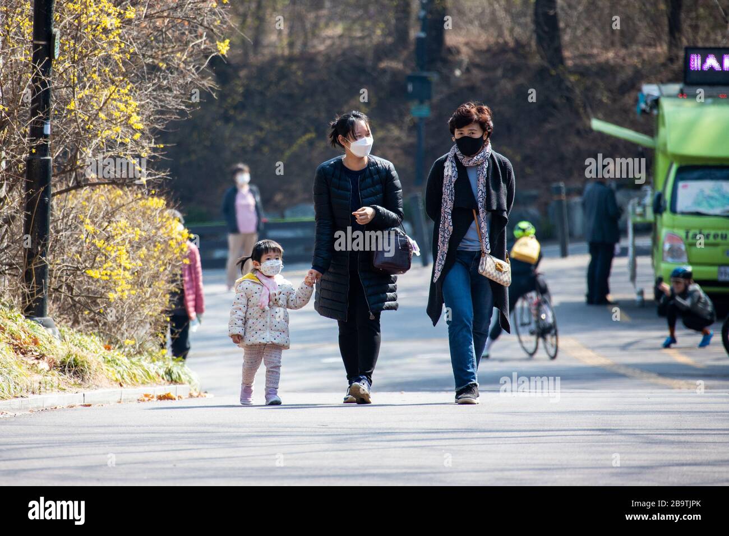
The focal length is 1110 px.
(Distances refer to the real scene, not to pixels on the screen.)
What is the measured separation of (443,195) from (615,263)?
48.2 ft

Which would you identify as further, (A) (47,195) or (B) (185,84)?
(B) (185,84)

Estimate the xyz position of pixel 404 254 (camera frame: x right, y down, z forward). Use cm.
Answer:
(26, -9, 716)

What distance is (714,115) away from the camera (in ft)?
52.0

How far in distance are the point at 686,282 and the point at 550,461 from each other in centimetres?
872

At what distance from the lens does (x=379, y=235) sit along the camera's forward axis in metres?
7.16

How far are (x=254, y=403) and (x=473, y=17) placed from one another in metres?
28.5

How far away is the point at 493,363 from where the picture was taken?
1282 cm

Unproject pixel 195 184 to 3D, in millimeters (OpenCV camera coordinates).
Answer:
(-4556, -2244, 29828)

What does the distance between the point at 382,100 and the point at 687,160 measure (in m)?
17.2

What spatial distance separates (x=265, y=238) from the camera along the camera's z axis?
2512 centimetres

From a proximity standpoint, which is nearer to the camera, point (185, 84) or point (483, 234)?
point (483, 234)

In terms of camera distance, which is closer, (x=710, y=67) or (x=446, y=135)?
(x=710, y=67)

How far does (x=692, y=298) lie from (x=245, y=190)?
8.49 m

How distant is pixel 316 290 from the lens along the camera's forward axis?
7.58m

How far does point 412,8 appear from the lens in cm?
3391

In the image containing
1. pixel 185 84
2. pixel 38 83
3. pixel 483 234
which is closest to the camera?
pixel 483 234

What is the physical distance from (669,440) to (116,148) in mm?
5739

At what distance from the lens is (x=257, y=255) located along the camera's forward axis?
787 centimetres

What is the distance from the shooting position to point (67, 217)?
964cm

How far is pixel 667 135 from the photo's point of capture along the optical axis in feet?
52.3

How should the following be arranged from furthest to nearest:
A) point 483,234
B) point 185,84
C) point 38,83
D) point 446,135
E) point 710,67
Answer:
1. point 446,135
2. point 710,67
3. point 185,84
4. point 38,83
5. point 483,234

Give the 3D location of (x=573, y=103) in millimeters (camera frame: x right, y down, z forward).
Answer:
(5746, -4528, 30453)
